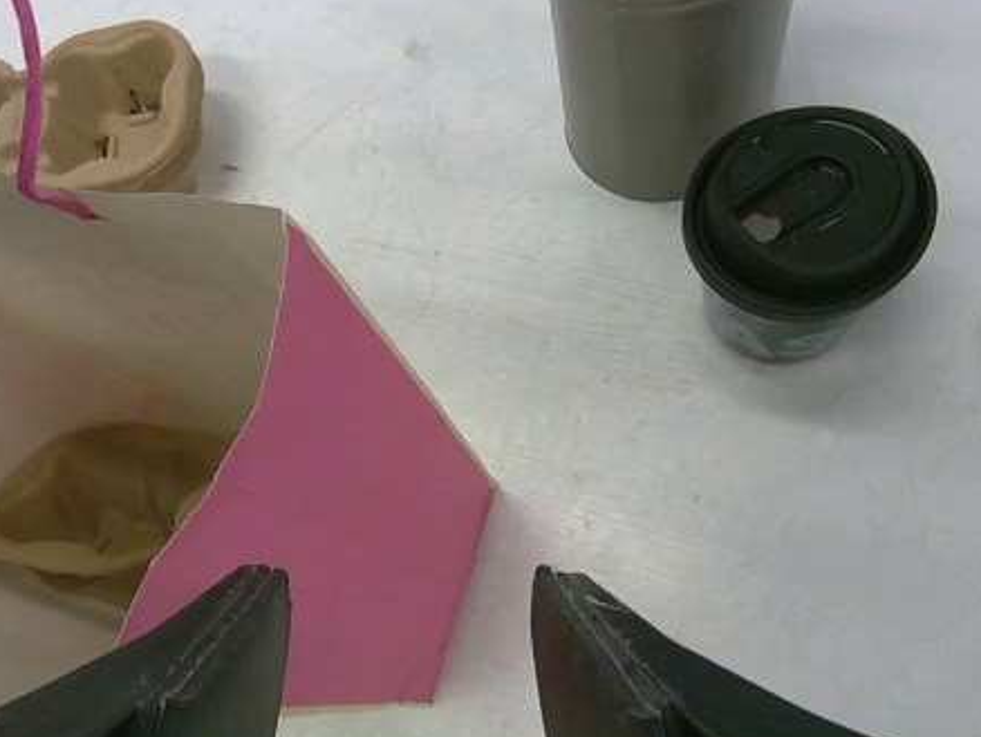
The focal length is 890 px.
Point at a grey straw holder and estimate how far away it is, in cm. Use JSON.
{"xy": [675, 61], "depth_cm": 35.4}
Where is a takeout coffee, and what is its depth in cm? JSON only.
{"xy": [809, 218], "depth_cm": 32.2}
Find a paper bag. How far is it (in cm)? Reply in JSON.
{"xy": [352, 487], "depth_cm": 24.4}
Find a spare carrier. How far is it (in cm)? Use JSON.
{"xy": [70, 106], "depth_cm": 51.7}
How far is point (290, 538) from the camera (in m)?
0.211
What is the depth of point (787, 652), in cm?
37.8
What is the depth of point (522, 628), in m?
0.409
